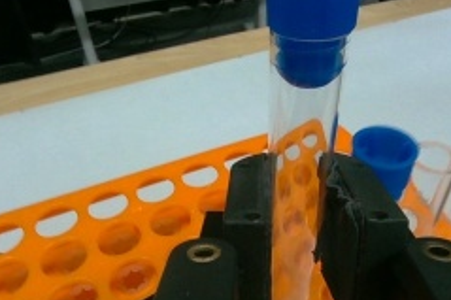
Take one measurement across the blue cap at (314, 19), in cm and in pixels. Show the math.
Real size ~ 1.2 cm
Edges: (268, 19), (355, 19)
Size in pixels = 355 - 268 = 87 px
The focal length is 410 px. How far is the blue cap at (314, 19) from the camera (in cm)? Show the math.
Distance from the camera = focal length * real size / size in pixels = 410 * 1.2 / 87 = 5.7 cm
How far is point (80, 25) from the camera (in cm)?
151.0
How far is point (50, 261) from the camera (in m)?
0.167
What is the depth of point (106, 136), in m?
0.307
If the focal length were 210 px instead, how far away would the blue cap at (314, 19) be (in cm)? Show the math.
Distance from the camera = focal length * real size / size in pixels = 210 * 1.2 / 87 = 2.9 cm
